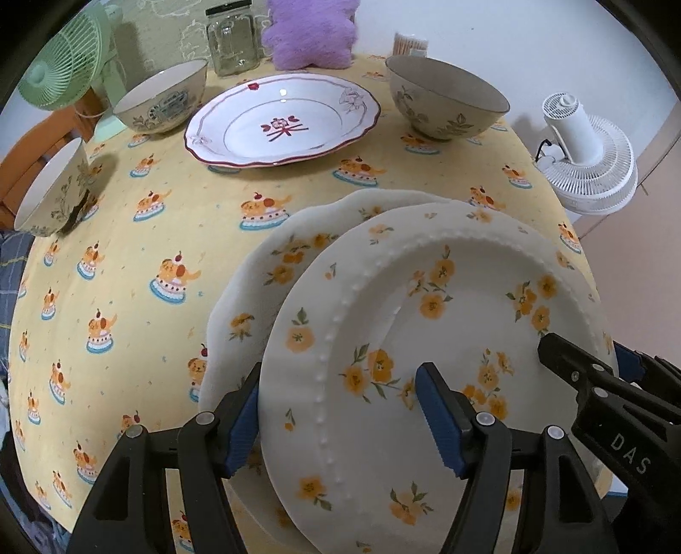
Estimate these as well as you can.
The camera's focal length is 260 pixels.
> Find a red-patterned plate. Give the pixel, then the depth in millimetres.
(280,119), 216mm
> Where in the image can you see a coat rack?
no coat rack visible
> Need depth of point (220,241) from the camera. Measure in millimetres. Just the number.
168
